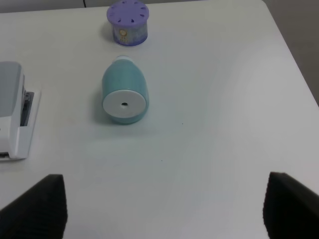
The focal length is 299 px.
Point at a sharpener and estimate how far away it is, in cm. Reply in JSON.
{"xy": [125, 95], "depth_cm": 39.2}
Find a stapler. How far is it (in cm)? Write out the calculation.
Position in the image: (12, 114)
Endpoints: (20, 64), (20, 159)
Span in pixels = 159 − 64 = 95 px
Real span ≈ 13.4 cm
Depth = focal length × real span ÷ span in pixels = 299 × 13.4 ÷ 95 = 42.2 cm
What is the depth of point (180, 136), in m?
0.446
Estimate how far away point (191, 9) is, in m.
0.642
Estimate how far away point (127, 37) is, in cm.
54.4
